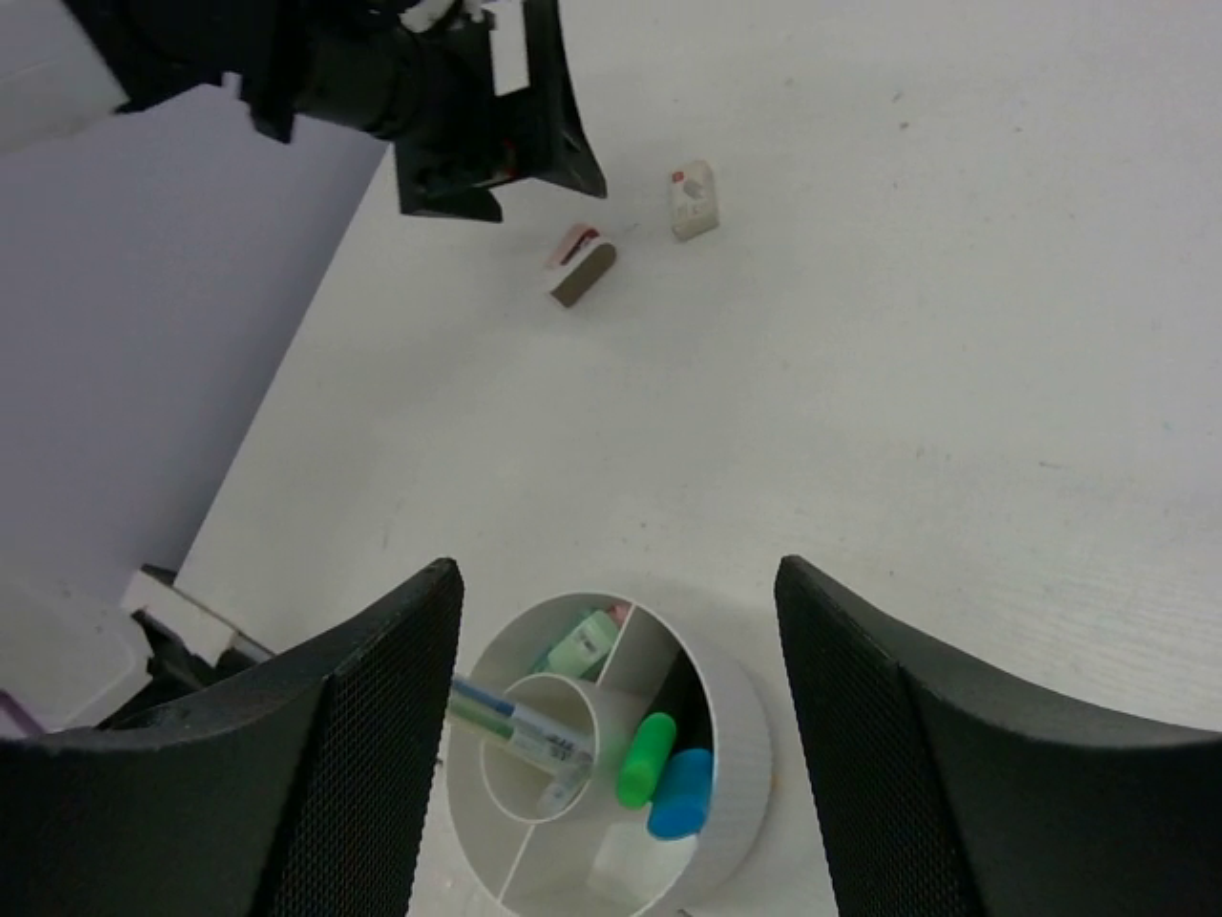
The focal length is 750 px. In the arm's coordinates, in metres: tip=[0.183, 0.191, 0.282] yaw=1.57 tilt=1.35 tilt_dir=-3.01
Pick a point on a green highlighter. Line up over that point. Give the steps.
Green highlighter: pixel (650, 759)
Spot straight below the gripper: (905, 714)
Gap right in the image ≈ -0.079 m
Gap up in the image ≈ -0.024 m
Image right, in the arm's axes = (cos(yaw), sin(yaw)) = (cos(1.57), sin(1.57)) = (0.001, 1.000)
Image up, in the arm's axes = (-sin(yaw), cos(yaw)) = (-1.000, 0.001)
Move = gap right * image right + gap up * image up = -0.079 * (0.001, 1.000) + (-0.024) * (-1.000, 0.001) = (0.024, -0.079) m
New position = tip + move = (0.183, 0.191) + (0.024, -0.079) = (0.207, 0.112) m
Distance to move = sqrt(0.024^2 + (-0.079)^2) = 0.083 m
Lined up to begin with (within 0.02 m)? 0.083 >= 0.02, so no
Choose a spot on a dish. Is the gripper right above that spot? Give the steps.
Dish: pixel (749, 709)
Spot straight below the gripper: (905, 714)
Gap right in the image ≈ -0.063 m
Gap up in the image ≈ 0.002 m
Image right, in the arm's axes = (cos(yaw), sin(yaw)) = (cos(1.57), sin(1.57)) = (0.001, 1.000)
Image up, in the arm's axes = (-sin(yaw), cos(yaw)) = (-1.000, 0.001)
Move = gap right * image right + gap up * image up = -0.063 * (0.001, 1.000) + 0.002 * (-1.000, 0.001) = (-0.002, -0.063) m
New position = tip + move = (0.183, 0.191) + (-0.002, -0.063) = (0.181, 0.128) m
Distance to move = sqrt((-0.002)^2 + (-0.063)^2) = 0.063 m
Lined up (within 0.02 m)? 0.063 >= 0.02, so no
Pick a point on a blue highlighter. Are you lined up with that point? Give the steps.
Blue highlighter: pixel (682, 793)
Spot straight below the gripper: (905, 714)
Gap right in the image ≈ -0.071 m
Gap up in the image ≈ -0.037 m
Image right, in the arm's axes = (cos(yaw), sin(yaw)) = (cos(1.57), sin(1.57)) = (0.001, 1.000)
Image up, in the arm's axes = (-sin(yaw), cos(yaw)) = (-1.000, 0.001)
Move = gap right * image right + gap up * image up = -0.071 * (0.001, 1.000) + (-0.037) * (-1.000, 0.001) = (0.037, -0.071) m
New position = tip + move = (0.183, 0.191) + (0.037, -0.071) = (0.220, 0.120) m
Distance to move = sqrt(0.037^2 + (-0.071)^2) = 0.080 m
Lined up (within 0.02 m)? 0.080 >= 0.02, so no
